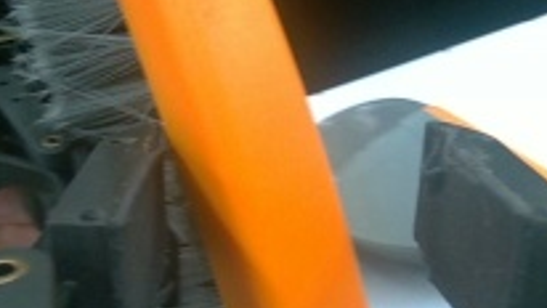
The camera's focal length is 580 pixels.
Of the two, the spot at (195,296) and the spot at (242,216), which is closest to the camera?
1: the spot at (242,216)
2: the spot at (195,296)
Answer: 1
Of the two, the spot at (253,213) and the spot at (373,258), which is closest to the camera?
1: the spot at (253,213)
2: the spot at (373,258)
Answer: 1
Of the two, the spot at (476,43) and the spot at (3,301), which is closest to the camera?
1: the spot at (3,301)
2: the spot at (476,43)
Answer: 1
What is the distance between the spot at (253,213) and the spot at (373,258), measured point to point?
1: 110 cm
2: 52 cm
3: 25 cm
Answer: 3
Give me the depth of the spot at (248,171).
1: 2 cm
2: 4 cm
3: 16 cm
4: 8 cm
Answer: 4
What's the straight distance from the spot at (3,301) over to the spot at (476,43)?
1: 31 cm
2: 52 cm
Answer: 2
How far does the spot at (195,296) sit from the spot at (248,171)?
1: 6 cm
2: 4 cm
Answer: 2
